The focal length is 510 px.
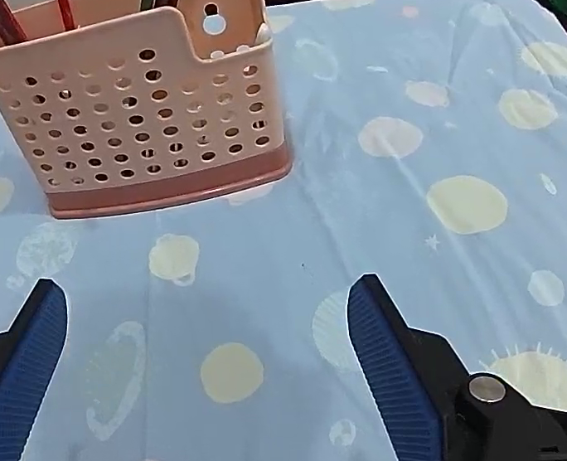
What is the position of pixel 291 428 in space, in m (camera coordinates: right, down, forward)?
(0.006, 0.100, 0.247)

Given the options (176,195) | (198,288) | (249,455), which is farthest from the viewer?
(176,195)

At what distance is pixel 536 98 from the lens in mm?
377

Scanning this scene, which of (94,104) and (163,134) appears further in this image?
(163,134)

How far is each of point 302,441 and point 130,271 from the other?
15.5 cm

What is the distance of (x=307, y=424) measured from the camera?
0.812 ft

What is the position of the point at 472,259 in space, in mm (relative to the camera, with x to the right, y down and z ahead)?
(113, 19, 293)

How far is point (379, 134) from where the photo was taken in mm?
374

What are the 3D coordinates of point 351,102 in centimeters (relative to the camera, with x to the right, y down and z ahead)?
(5.6, -10.1, 40.3)

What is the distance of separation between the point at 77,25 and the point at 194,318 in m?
0.207

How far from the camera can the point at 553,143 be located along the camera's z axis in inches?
13.51

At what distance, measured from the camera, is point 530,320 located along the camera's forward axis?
0.858 ft

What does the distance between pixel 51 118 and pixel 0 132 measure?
0.649 feet

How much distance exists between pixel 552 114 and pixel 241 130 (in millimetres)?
246

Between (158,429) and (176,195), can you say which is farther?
(176,195)

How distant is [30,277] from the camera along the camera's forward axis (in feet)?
1.065

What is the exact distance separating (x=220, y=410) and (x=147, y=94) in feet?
0.607

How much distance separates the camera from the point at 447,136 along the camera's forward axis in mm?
362

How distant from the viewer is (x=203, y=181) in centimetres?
35.1

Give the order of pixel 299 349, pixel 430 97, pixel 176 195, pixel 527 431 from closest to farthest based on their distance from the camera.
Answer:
pixel 527 431 < pixel 299 349 < pixel 176 195 < pixel 430 97

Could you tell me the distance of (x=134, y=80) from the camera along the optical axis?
282 mm

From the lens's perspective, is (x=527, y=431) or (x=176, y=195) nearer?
(x=527, y=431)

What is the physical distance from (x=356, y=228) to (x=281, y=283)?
0.195ft
